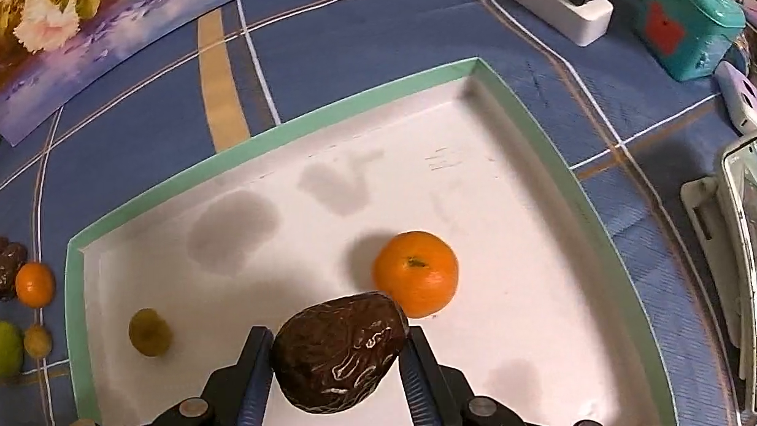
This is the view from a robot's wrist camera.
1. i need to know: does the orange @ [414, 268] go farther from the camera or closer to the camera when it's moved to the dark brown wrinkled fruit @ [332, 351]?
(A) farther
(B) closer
B
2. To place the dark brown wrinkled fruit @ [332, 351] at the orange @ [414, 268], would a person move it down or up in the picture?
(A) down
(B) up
B
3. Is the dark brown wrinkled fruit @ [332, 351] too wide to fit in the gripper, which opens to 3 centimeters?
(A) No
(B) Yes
B
